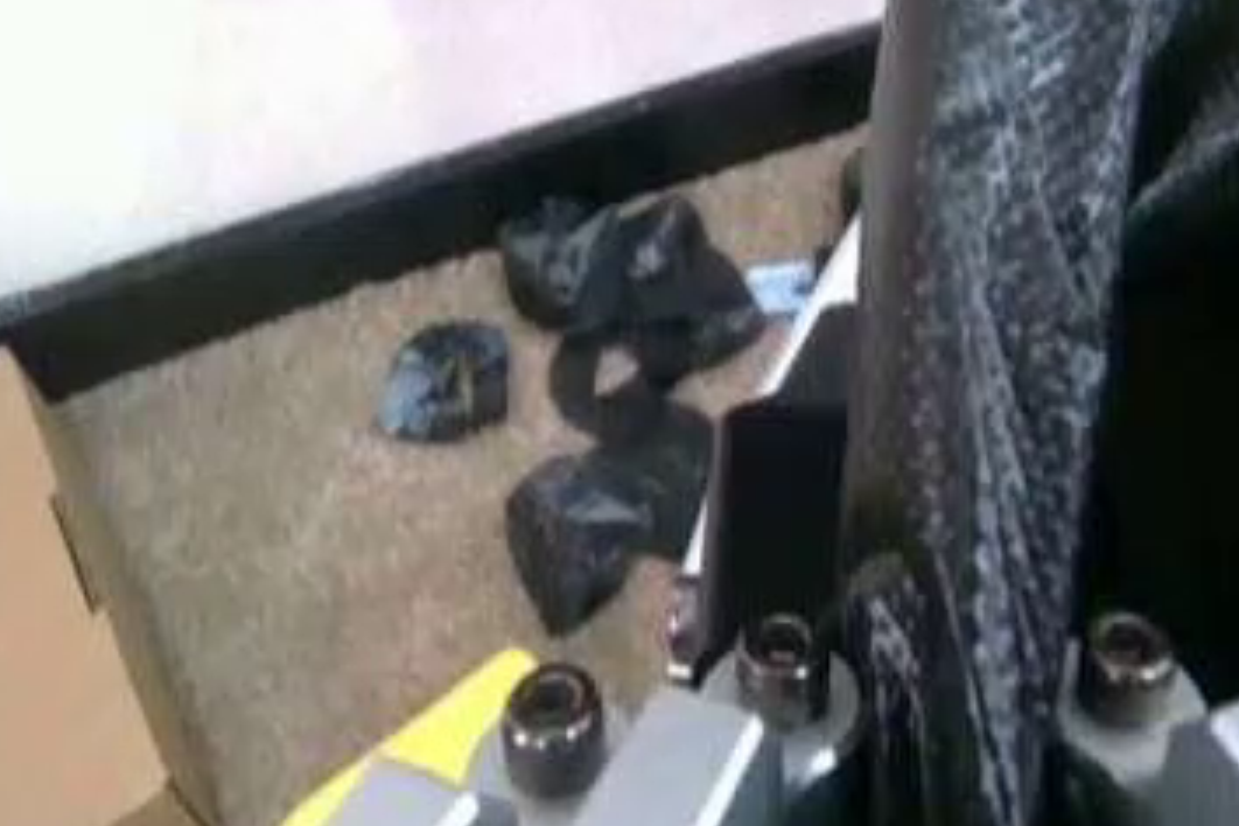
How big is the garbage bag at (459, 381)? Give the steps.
Real span ≈ 5.6 cm
Opposite edges: (390, 381), (505, 381)
Span in pixels = 505 − 390 = 115 px
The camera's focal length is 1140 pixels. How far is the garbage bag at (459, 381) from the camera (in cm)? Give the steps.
Depth = focal length × real span ÷ span in pixels = 1140 × 5.6 ÷ 115 = 55.5 cm
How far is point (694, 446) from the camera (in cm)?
55.3
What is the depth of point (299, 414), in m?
0.548
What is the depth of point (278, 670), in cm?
49.2
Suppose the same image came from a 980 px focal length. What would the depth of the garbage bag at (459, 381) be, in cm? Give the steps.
Depth = focal length × real span ÷ span in pixels = 980 × 5.6 ÷ 115 = 47.7 cm
